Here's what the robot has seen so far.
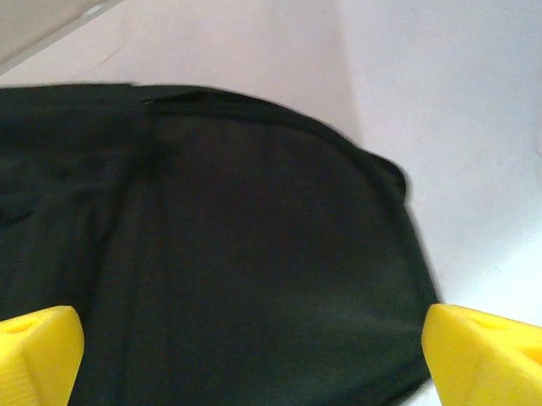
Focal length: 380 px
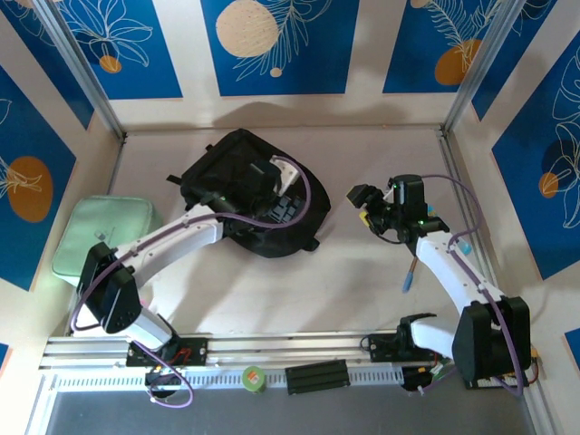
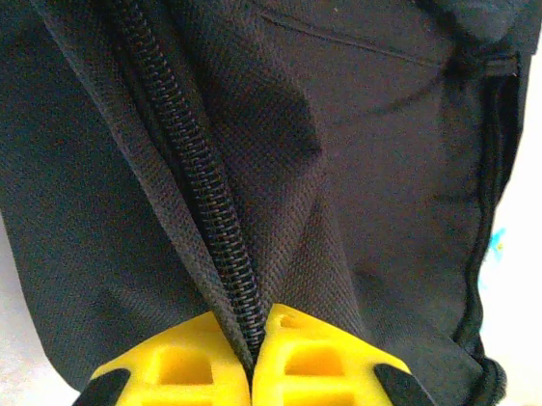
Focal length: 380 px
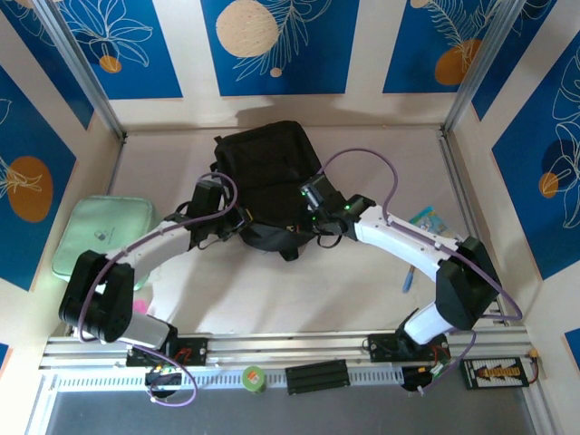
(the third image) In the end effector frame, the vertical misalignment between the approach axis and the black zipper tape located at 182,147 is 44 millimeters up.
